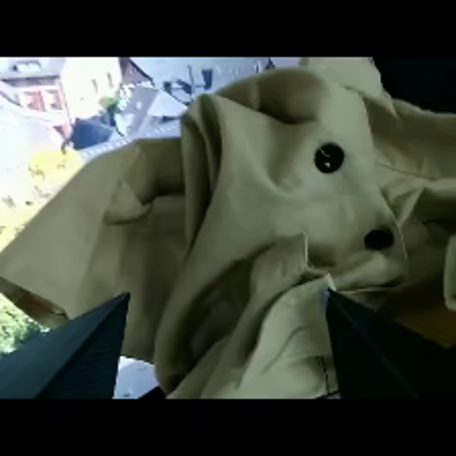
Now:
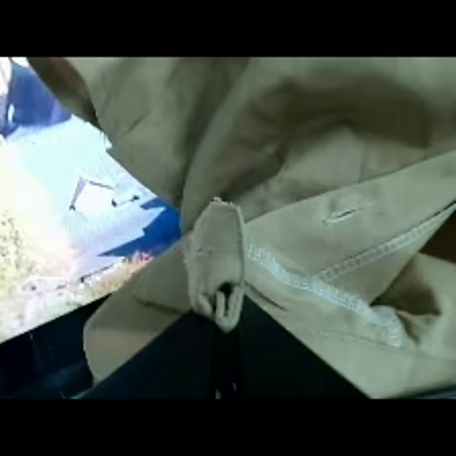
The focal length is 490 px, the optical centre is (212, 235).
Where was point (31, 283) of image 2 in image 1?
out of view
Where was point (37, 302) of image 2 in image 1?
out of view
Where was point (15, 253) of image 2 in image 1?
out of view
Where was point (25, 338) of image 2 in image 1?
out of view
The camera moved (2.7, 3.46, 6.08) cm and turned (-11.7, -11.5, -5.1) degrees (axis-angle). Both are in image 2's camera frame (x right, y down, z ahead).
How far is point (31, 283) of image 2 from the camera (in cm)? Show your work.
Match in image 1: out of view, so can't triangulate
Depth ≈ 29.2 cm
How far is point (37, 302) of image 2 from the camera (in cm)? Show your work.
Match in image 1: out of view, so can't triangulate
Depth ≈ 29.8 cm
